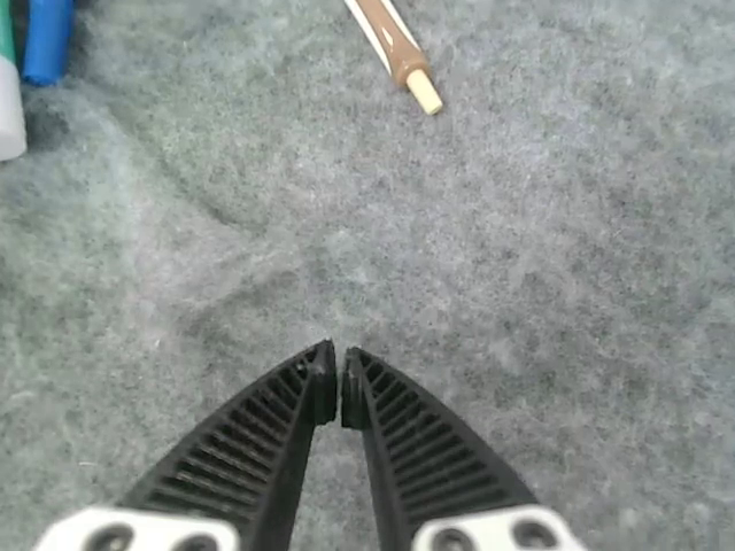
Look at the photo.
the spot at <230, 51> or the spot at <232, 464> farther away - The spot at <230, 51>.
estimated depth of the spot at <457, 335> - 147 millimeters.
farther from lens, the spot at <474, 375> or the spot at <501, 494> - The spot at <474, 375>.
